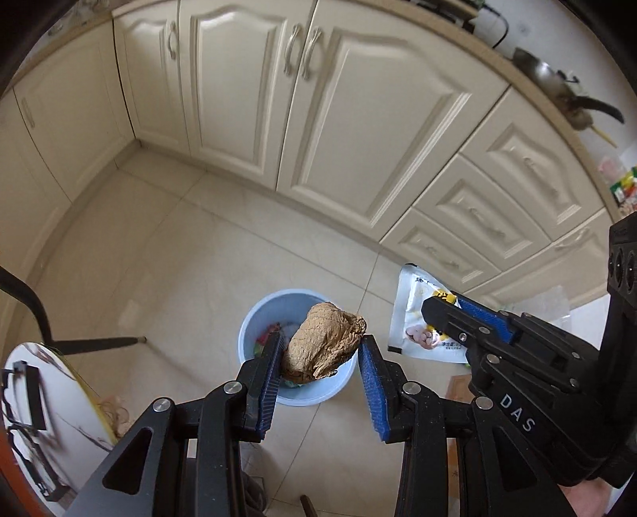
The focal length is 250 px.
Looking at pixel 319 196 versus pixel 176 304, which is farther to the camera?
pixel 319 196

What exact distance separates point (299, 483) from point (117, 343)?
681mm

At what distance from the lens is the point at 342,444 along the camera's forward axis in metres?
0.68

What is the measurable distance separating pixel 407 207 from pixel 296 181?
37.8 cm

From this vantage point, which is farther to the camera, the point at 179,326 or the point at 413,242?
the point at 413,242

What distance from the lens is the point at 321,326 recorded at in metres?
0.11

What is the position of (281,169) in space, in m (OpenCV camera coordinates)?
(-0.131, -0.364, 0.785)

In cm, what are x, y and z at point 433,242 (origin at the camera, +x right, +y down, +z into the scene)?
(38.9, -12.3, 81.0)

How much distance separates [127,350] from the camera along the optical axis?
0.62 meters

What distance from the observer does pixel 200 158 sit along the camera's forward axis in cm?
85.3

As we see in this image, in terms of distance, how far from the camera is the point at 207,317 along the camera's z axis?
0.74 metres

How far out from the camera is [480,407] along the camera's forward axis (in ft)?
0.19

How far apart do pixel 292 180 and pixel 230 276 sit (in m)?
0.39

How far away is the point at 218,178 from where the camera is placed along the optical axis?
92.9cm

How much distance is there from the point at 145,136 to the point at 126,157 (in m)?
0.15

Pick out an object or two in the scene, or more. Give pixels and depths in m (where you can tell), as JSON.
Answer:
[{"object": "light blue bin", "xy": [255, 318]}, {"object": "tiled kitchen floor", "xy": [191, 255], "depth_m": 0.796}, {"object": "crumpled brown wad", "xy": [325, 344], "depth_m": 0.107}]

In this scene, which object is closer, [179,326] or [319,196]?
[179,326]

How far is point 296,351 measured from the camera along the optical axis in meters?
0.11
